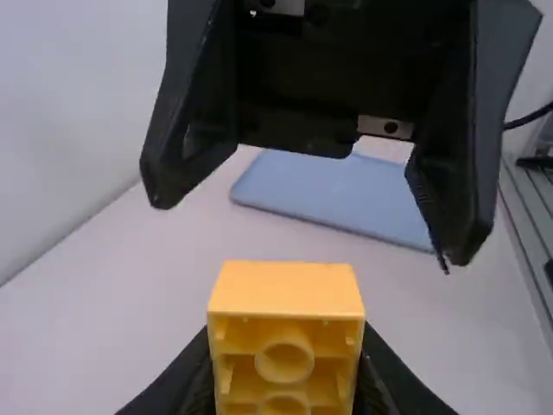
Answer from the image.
The surface at <383, 238> — depth? In mm, please. Digits only. -> 554
The surface at <244, 132> — depth? In mm, please. Digits only. -> 148
The surface at <473, 111> — depth? In mm, please. Digits only. -> 81
The surface at <470, 147> — depth? In mm, please. Digits only. -> 77
The surface at <229, 243> — depth? In mm, please. Digits only. -> 521
